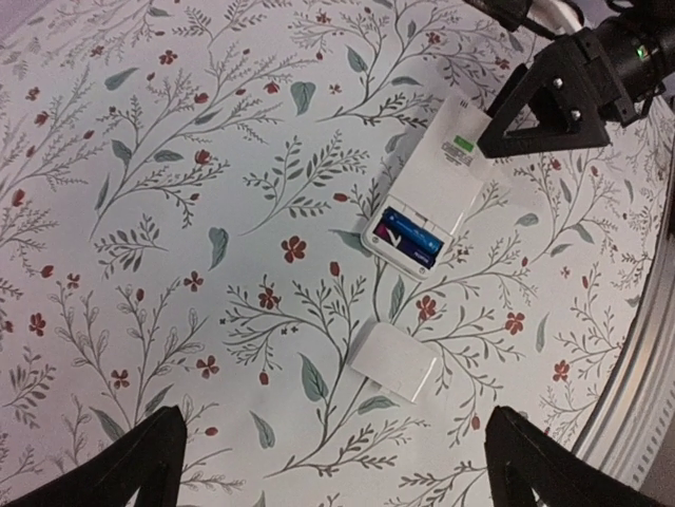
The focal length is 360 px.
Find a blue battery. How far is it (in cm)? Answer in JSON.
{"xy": [423, 238], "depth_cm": 22.9}
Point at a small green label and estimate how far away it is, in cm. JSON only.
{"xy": [460, 142], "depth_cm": 24.2}
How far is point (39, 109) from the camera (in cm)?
23.0
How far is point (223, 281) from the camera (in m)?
0.220
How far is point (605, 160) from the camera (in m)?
0.296
